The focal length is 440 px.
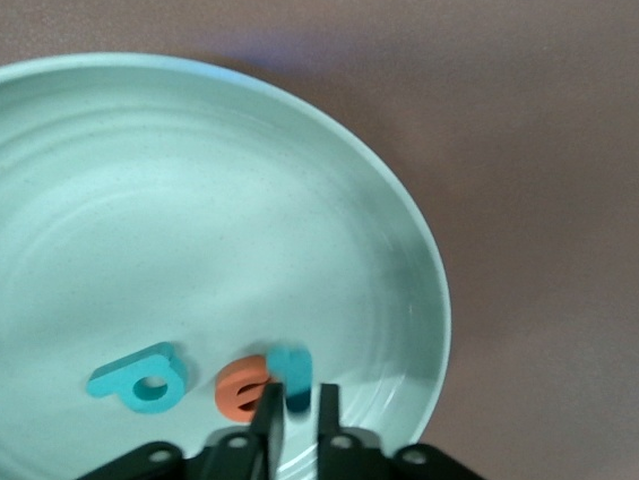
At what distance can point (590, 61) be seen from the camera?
16.1 centimetres

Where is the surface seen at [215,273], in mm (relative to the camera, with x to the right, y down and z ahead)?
(-37, 12, 159)

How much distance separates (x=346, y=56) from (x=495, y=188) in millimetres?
77

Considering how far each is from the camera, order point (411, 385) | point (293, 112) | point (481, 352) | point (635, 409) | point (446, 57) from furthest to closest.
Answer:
point (635, 409), point (481, 352), point (411, 385), point (446, 57), point (293, 112)

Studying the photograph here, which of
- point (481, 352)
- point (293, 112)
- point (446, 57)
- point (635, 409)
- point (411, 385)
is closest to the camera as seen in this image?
point (293, 112)

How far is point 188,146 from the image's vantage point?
0.140m

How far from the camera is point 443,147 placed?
0.162 metres

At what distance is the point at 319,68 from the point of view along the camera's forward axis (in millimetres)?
147

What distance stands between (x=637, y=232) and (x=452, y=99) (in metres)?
0.109

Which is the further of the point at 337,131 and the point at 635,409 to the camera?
the point at 635,409

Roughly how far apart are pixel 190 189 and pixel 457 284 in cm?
11.2

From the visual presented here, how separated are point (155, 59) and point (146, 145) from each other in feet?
0.103

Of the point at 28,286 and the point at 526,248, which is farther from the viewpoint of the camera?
the point at 526,248

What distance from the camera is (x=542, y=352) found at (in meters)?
0.202

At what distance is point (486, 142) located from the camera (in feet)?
0.539

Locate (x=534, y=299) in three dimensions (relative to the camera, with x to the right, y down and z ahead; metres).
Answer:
(0.096, 0.027, 0.191)

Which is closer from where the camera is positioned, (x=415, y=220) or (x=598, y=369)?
(x=415, y=220)

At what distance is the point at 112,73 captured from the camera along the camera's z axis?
0.118 meters

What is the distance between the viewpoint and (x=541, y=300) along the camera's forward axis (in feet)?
0.630

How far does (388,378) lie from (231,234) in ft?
0.283

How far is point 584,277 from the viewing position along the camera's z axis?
192mm

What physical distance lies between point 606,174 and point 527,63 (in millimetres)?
60

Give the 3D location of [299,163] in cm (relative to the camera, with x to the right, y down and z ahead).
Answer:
(-0.7, -2.5, 14.4)
